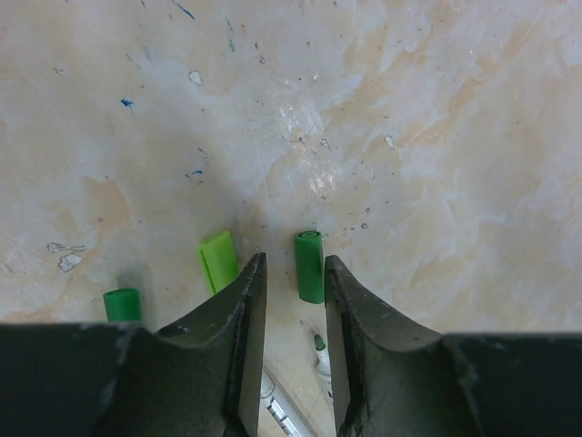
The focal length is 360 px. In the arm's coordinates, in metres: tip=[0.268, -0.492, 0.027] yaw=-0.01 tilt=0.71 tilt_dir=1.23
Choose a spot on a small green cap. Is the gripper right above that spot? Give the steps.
Small green cap: pixel (320, 345)
Spot straight below the gripper: (294, 260)
Error right in the picture ≈ 0.013 m
Error up in the picture ≈ -0.046 m
Picture right, in the arm's axes = (cos(yaw), sin(yaw)) = (cos(-0.01), sin(-0.01)) = (1.000, -0.010)
Picture up, in the arm's axes = (-sin(yaw), cos(yaw)) = (0.010, 1.000)
Move = error right × picture right + error up × picture up = 0.013 × (1.000, -0.010) + (-0.046) × (0.010, 1.000) = (0.013, -0.046) m
Goal = tip + move = (0.268, -0.492) + (0.013, -0.046) = (0.281, -0.538) m
Length of the move = √(0.013² + (-0.046)²) = 0.048 m
Lined up (within 0.02 m)? 0.048 ≥ 0.02, so no
